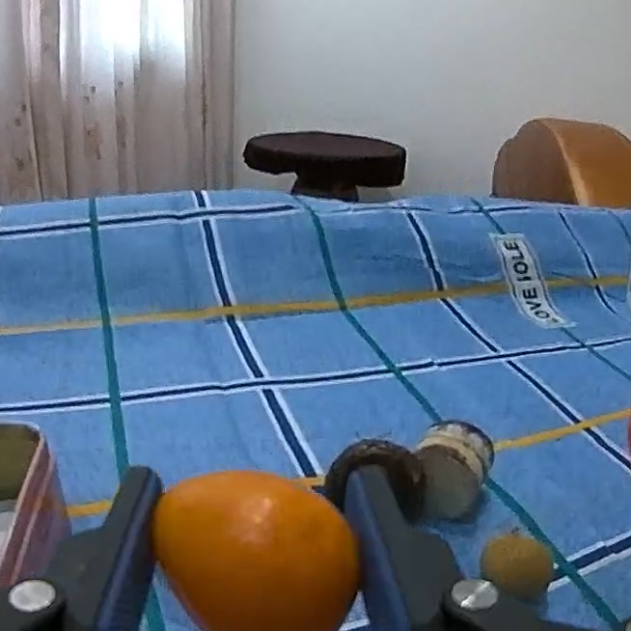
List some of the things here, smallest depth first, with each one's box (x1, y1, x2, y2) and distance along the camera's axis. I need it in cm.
- small yellowish-brown fruit: [480, 532, 554, 602], 18.0 cm
- dark round stool: [243, 131, 406, 201], 198.9 cm

